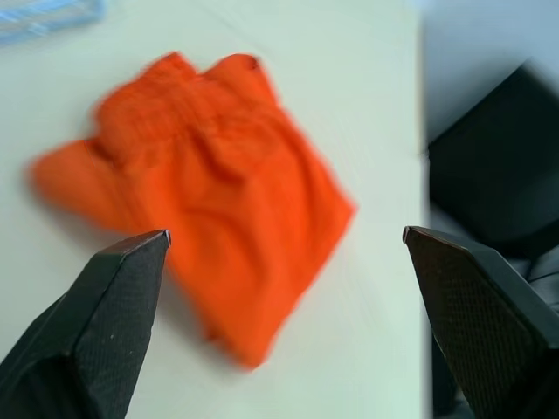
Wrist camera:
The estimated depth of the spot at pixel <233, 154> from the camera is 9.3 inches.
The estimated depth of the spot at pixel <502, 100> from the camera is 32.3 inches.
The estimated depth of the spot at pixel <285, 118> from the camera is 11.8 inches.
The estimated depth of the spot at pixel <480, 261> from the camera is 2.8 inches.
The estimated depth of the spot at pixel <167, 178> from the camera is 8.2 inches.
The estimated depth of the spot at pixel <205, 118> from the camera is 9.5 inches.
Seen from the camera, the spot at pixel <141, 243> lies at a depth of 3.3 inches.
